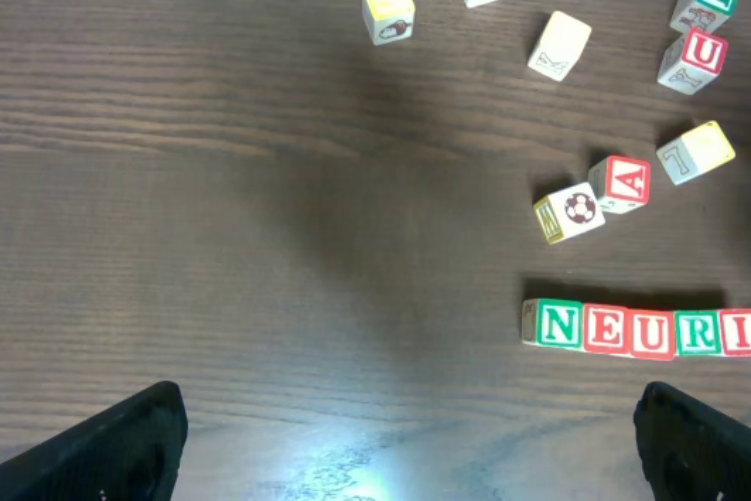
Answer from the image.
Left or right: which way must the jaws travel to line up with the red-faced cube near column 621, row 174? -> I'm going with right.
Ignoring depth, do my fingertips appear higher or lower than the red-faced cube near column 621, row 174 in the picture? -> In the picture, the fingertips appear lower than the red-faced cube near column 621, row 174.
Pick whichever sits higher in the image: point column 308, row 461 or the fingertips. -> In the image, the fingertips appear higher than point column 308, row 461.
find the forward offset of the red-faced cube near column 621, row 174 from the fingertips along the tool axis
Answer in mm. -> 225 mm.
